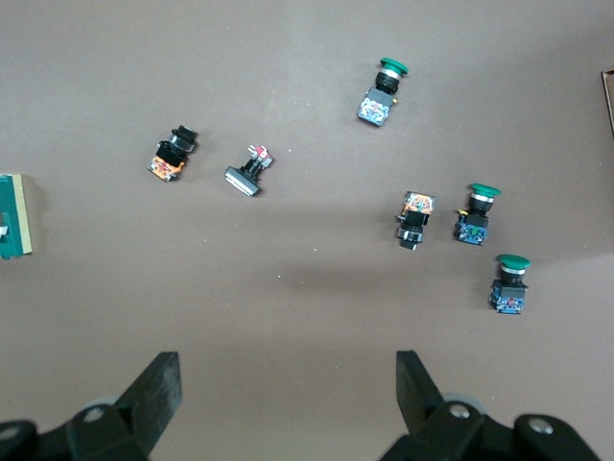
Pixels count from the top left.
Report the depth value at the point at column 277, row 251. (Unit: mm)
548mm

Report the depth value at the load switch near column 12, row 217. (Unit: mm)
547mm

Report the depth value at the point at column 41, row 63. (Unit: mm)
516mm

